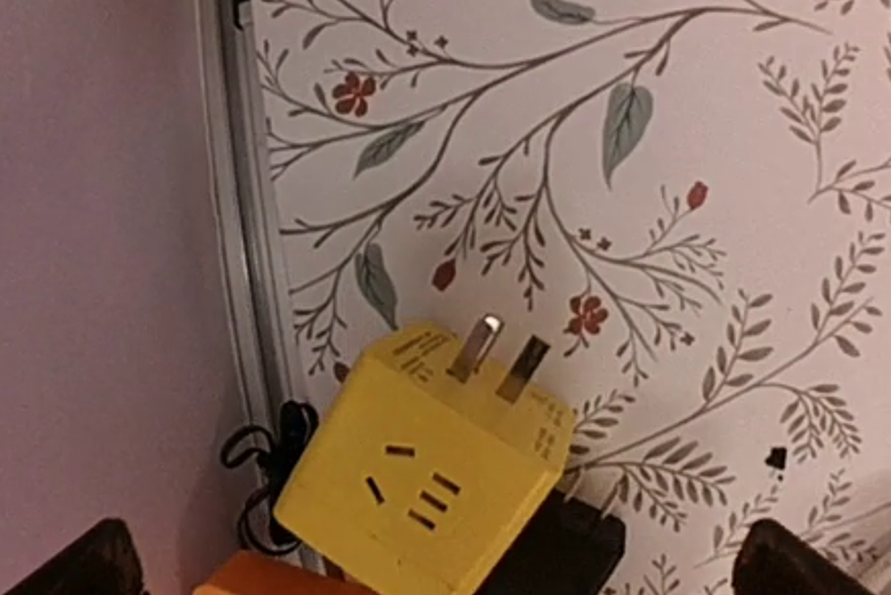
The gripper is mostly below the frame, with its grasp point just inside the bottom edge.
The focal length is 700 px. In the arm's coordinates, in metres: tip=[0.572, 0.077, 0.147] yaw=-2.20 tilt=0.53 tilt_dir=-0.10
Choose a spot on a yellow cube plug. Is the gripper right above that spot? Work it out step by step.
Yellow cube plug: at (434, 456)
Going straight down, the gripper lands at: (530, 424)
Error right in the picture ≈ -0.022 m
Error up in the picture ≈ -0.006 m
Picture right, in the arm's axes = (cos(yaw), sin(yaw)) = (cos(-2.20), sin(-2.20)) = (-0.589, -0.808)
Picture up, in the arm's axes = (-sin(yaw), cos(yaw)) = (0.808, -0.589)
Move = error right * picture right + error up * picture up = -0.022 * (-0.589, -0.808) + (-0.006) * (0.808, -0.589) = (0.008, 0.021) m
Goal = tip + move = (0.572, 0.077) + (0.008, 0.021) = (0.580, 0.098) m
Distance to move = sqrt(0.008^2 + 0.021^2) = 0.022 m
Lined up (within 0.02 m)? 0.022 >= 0.02, so no
